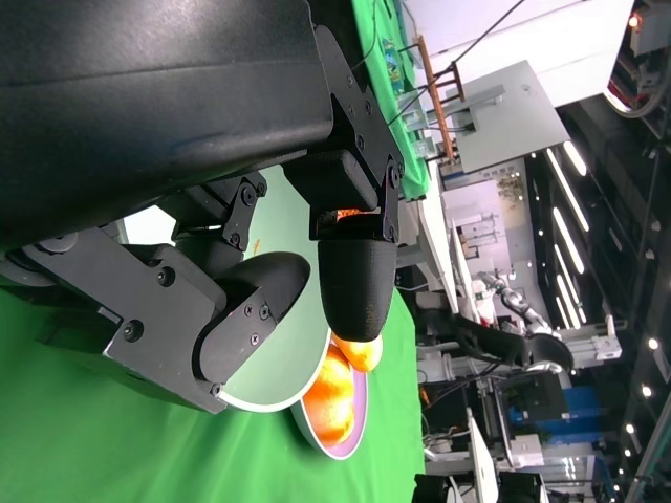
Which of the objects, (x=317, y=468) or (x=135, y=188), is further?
(x=317, y=468)

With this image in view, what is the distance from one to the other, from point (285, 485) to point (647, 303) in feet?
18.919

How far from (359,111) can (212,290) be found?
65mm

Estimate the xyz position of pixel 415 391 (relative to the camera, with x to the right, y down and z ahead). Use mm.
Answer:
(151, 289, 858)

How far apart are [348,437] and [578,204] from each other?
590.1 cm

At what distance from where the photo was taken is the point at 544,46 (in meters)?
2.129

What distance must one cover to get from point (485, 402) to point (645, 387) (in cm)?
275.6

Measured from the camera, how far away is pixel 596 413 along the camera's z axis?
5169 millimetres

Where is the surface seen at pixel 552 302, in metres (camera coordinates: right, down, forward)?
(2.781, 0.659, 5.452)

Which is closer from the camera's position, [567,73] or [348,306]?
[348,306]

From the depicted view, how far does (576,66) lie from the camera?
223.5 centimetres

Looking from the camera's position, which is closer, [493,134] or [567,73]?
[493,134]

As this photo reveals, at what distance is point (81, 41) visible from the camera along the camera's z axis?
0.173 feet

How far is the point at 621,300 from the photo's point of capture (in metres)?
5.179

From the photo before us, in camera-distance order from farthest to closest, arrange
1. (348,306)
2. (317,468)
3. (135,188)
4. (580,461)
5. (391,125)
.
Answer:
(580,461)
(391,125)
(317,468)
(348,306)
(135,188)

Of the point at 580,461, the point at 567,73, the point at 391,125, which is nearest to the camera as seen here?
the point at 391,125

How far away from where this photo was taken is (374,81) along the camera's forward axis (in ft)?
3.237

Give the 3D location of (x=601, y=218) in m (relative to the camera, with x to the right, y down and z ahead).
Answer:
(3.364, -0.447, 5.315)

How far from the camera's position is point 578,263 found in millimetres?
5378

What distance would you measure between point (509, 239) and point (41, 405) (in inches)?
231.33

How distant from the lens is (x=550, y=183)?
5529mm

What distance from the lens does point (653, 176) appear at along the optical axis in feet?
14.933

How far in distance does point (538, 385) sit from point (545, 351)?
1.746 meters
